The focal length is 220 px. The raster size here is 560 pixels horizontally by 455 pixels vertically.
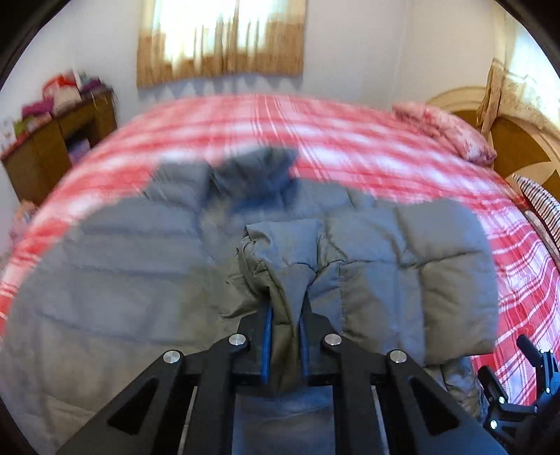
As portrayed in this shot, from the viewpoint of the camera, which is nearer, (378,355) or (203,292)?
(378,355)

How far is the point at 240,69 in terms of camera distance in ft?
4.428

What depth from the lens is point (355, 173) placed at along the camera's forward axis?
38.5 centimetres

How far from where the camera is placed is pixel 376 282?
14.3 centimetres

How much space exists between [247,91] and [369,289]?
199.6 cm

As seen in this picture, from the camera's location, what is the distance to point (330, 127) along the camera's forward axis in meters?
0.593

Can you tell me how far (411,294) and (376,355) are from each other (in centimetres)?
11.0

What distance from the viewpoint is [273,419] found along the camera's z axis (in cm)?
10.2

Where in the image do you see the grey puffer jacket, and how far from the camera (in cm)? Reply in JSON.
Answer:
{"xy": [140, 266], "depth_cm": 17.5}

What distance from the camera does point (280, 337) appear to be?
9.7cm

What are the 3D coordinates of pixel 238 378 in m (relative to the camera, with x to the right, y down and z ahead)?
(-0.015, 0.047, 0.062)

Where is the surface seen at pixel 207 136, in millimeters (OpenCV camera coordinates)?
(-186, -261, 472)

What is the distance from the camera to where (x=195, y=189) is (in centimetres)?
25.3

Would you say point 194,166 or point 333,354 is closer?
point 333,354

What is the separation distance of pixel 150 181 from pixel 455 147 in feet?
3.640

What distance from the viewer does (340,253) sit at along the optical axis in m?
0.153

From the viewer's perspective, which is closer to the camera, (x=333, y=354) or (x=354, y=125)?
(x=333, y=354)

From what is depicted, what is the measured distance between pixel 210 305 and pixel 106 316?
0.096 metres
